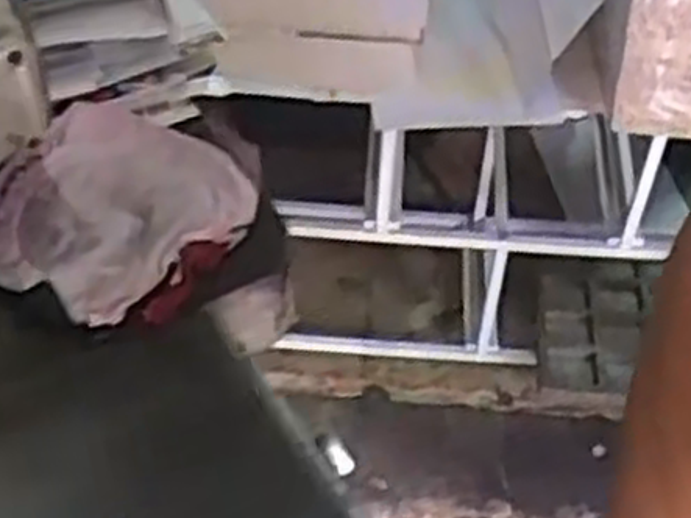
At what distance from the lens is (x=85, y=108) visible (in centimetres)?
75.5

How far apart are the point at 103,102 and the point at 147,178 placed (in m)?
0.070

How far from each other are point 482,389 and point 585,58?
661mm

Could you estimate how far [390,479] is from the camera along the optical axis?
1.656 metres

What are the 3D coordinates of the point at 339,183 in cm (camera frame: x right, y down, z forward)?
(-1.0, -13.4, 210.0)

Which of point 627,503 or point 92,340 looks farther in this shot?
point 92,340

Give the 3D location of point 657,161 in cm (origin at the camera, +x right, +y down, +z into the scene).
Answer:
(38.0, -11.8, 141.0)

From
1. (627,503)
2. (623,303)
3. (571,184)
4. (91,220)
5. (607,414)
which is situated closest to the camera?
(627,503)

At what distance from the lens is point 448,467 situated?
1.677m

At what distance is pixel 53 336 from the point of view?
649mm

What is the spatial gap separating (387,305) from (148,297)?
1326 mm

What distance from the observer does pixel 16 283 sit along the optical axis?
69.1 cm

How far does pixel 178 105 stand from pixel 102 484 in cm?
30.4

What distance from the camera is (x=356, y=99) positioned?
1.396m

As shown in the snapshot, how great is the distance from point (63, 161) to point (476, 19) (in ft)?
2.171

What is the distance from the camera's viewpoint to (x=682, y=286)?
0.444 m

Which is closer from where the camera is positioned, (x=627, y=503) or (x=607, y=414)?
(x=627, y=503)

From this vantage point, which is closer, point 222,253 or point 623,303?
point 222,253

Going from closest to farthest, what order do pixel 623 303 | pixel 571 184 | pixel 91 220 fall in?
pixel 91 220, pixel 623 303, pixel 571 184

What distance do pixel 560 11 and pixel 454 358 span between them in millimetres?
728

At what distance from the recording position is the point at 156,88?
0.787 m

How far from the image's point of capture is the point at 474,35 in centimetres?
129.1

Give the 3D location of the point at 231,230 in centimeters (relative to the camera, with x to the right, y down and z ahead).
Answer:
(-6.8, -1.7, 70.8)
